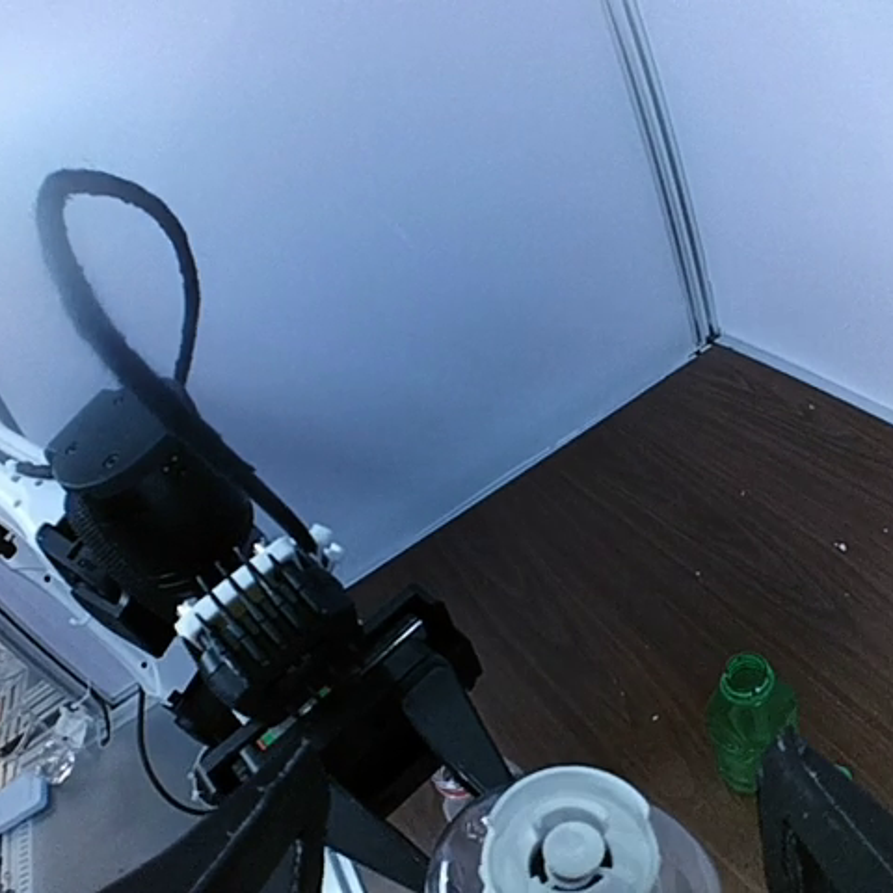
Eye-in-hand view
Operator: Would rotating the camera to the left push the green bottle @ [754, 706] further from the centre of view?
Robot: yes
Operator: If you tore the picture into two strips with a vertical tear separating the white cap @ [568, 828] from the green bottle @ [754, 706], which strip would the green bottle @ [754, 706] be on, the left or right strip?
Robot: right
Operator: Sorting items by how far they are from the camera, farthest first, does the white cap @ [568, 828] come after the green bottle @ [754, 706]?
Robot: yes
